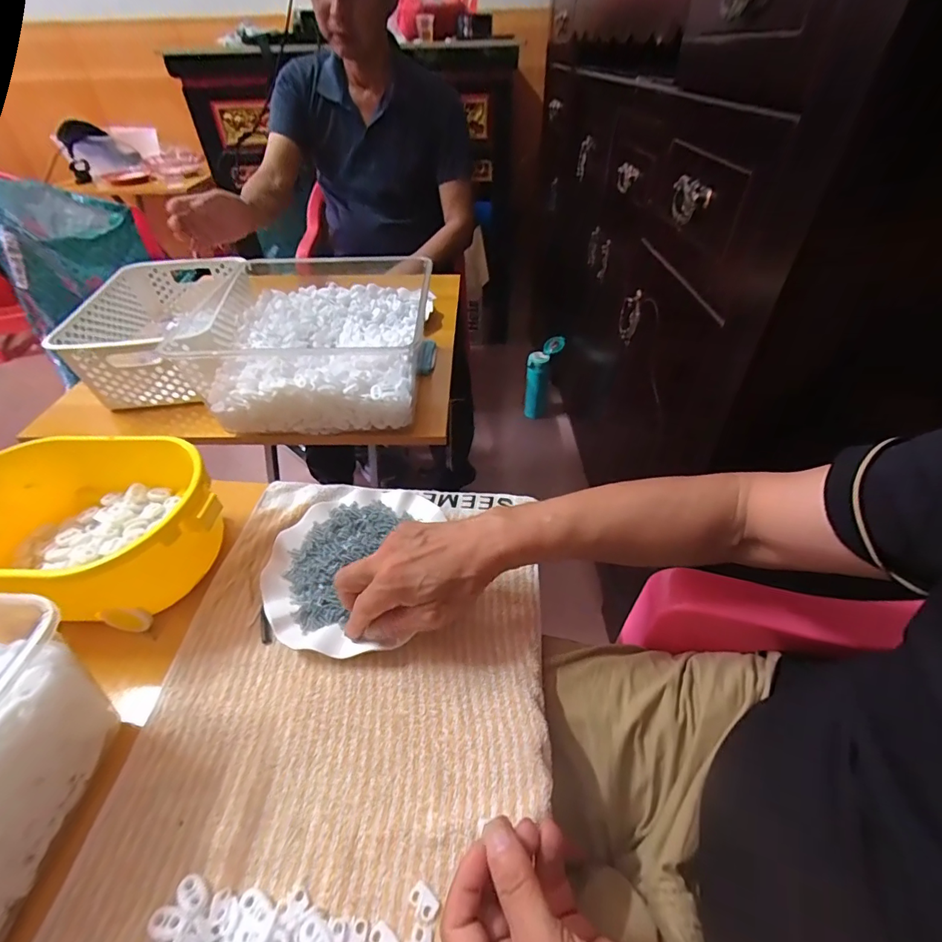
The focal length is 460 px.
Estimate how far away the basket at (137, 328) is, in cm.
73.7
